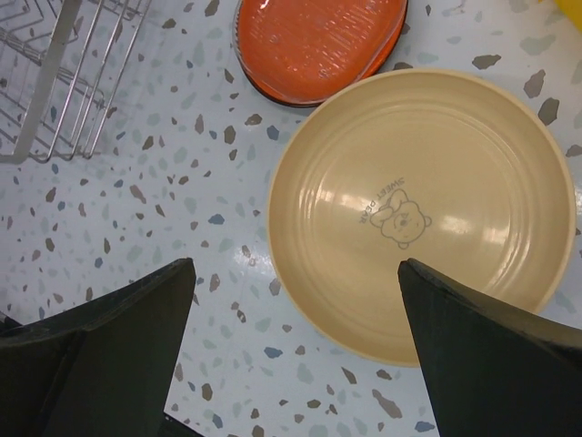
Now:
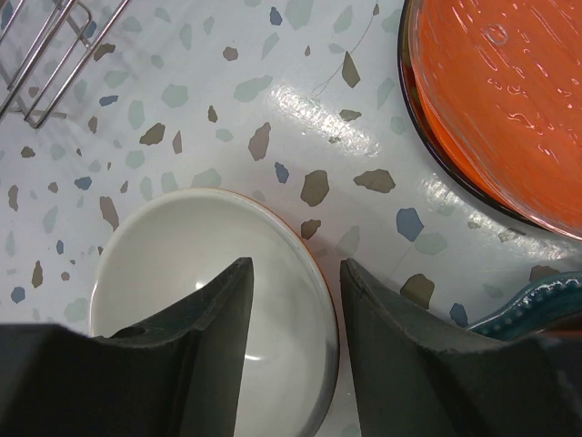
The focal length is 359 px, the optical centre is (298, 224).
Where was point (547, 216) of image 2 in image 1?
[306, 99]
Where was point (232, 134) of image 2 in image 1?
[187, 126]
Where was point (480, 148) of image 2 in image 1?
[278, 85]
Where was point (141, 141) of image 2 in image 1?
[144, 148]
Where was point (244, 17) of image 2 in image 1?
[177, 69]
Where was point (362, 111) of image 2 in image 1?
[240, 91]
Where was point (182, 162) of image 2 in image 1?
[168, 149]
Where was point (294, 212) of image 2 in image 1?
[225, 150]
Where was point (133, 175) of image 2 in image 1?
[145, 167]
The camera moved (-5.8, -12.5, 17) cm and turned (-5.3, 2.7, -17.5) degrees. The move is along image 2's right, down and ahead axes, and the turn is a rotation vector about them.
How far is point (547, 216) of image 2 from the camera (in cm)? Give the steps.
In image 1: (306, 99)
Lens distortion: small
Without the rotation = (306, 99) rotated by (5.3, -2.7, 17.5) degrees = (333, 67)
Parallax in x = 333 - 547 = -214 px
Pixels from centre = 333 - 298 = 35 px
Depth = (focal length * move right - pixels from centre * move ahead) / parallax = (359 * (-5.8) - 35 * 17) / (-214) = (-2082.2 - 595) / (-214) = -2677.2 / (-214) = 12.5 cm
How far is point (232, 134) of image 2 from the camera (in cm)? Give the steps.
In image 1: (187, 126)
Lens distortion: small
Without the rotation = (187, 126) rotated by (5.3, -2.7, 17.5) degrees = (206, 55)
Parallax in y = 55 - 134 = -79 px
Pixels from centre = 55 - 224 = -169 px
Depth = (focal length * move down - pixels from centre * move ahead) / parallax = (359 * (-12.5) - (-169) * 17) / (-79) = (-4487.5 - (-2873)) / (-79) = -1614.5 / (-79) = 20.4 cm
